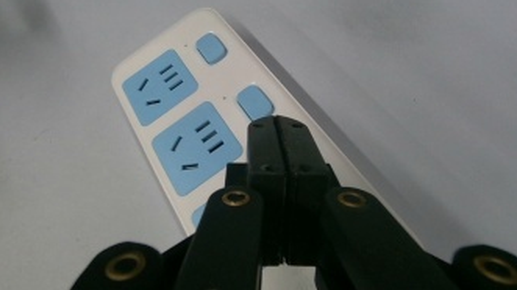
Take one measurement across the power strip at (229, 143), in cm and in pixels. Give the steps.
True size ≈ 6.9 cm
Edges: (169, 197), (288, 93)
Size in the image = sqrt((288 - 169)^2 + (197 - 93)^2) = 158 px
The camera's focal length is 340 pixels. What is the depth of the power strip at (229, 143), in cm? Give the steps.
Distance = focal length * true size / size in the image = 340 * 6.9 / 158 = 14.8 cm
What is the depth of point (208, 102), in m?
0.161
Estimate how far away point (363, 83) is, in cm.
17.5
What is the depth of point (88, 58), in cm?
24.4
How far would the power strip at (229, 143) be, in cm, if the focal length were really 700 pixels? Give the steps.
Distance = focal length * true size / size in the image = 700 * 6.9 / 158 = 30.6 cm
